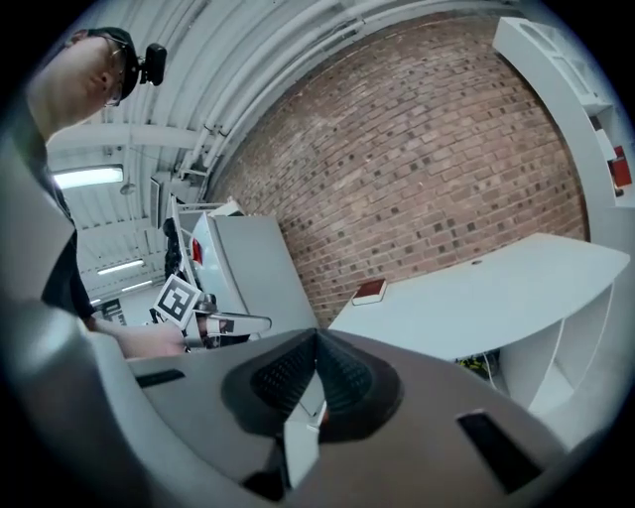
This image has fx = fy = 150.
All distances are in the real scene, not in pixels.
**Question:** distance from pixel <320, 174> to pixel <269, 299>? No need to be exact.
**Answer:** ~88 centimetres

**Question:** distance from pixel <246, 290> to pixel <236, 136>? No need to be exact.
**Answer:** ~162 centimetres

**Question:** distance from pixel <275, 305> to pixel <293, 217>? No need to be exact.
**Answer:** ~65 centimetres

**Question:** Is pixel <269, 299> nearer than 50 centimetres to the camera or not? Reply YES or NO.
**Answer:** NO

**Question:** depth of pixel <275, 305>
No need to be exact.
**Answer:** Depth: 89 centimetres.

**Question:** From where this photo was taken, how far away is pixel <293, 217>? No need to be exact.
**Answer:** Its depth is about 114 centimetres.

